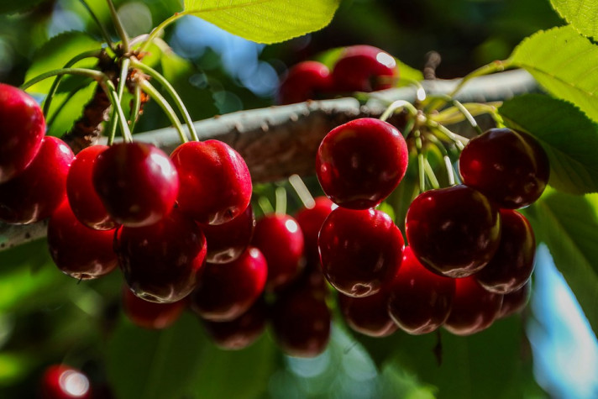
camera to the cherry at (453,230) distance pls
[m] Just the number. 0.260
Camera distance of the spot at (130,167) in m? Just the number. 0.231
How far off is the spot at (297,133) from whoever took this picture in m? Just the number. 0.341
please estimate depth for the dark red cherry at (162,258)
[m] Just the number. 0.247
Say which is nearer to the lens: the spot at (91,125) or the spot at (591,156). spot at (591,156)
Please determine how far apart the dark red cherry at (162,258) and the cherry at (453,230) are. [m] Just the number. 0.077
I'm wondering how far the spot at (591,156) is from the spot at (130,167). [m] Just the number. 0.131
